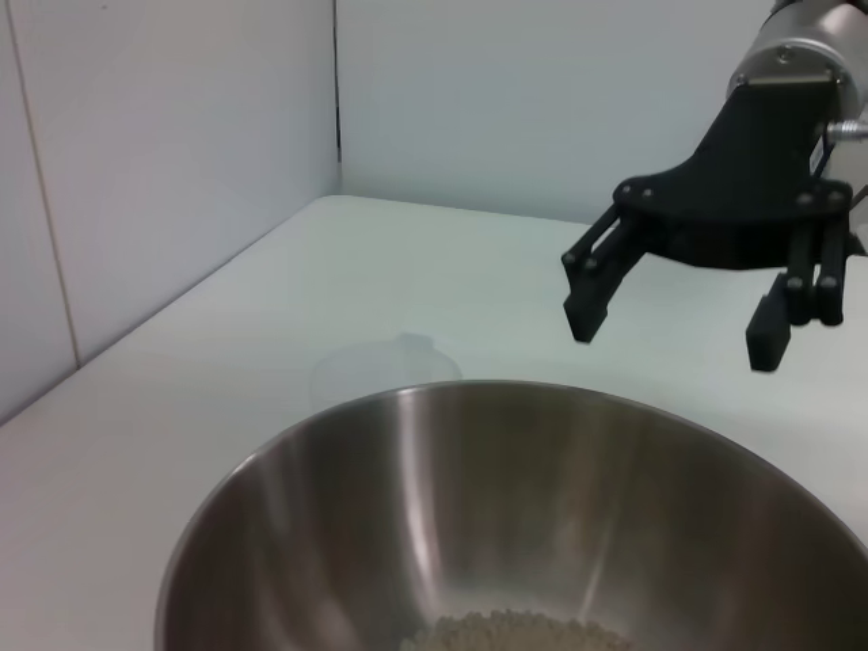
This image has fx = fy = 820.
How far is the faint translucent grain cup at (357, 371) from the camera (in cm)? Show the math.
Actual size ≈ 9.4 cm
Edges: (309, 383), (444, 352)
Apparent size = √((444 - 309)² + (383 - 352)²) = 139 px
Depth = focal length × actual size / apparent size = 820 × 9.4 / 139 = 55.5 cm
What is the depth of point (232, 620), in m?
0.274
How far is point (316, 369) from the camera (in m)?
0.533
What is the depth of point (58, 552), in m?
0.386
